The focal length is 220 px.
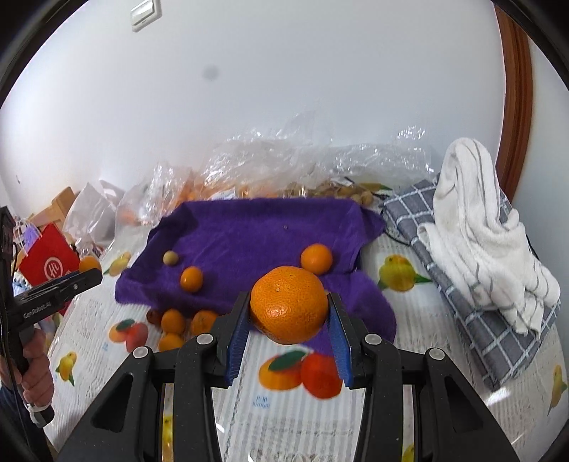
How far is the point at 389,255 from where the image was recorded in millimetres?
284

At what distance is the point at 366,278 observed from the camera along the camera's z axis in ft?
0.712

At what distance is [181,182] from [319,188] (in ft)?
0.941

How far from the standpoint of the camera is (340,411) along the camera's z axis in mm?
151

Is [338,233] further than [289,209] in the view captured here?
No

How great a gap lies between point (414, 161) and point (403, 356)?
286 mm

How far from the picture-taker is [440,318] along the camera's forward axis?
0.646 feet

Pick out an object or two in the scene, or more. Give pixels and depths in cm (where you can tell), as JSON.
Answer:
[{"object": "white towel", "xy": [473, 220], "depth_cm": 19.0}, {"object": "red bag", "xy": [48, 264]}, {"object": "small pale fruit", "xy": [170, 257], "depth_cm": 30.8}, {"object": "purple towel", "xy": [249, 231], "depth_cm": 35.7}, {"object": "checked cloth", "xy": [462, 312], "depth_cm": 17.5}, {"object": "fruit-print tablecloth", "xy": [415, 323], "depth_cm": 20.3}]

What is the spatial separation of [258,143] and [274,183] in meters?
0.085

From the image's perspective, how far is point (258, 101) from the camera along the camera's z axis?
1.181ft

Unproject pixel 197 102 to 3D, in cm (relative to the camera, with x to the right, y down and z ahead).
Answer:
(-19.1, -29.4, 36.7)

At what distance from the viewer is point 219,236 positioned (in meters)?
0.357

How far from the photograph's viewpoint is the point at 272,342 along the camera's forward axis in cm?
21.5

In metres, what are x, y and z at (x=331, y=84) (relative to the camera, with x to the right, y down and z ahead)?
(0.079, -0.286, 0.319)

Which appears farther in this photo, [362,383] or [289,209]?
[289,209]

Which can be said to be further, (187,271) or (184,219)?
(184,219)

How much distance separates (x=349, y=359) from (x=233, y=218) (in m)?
0.348

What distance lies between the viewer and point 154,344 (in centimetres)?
21.9
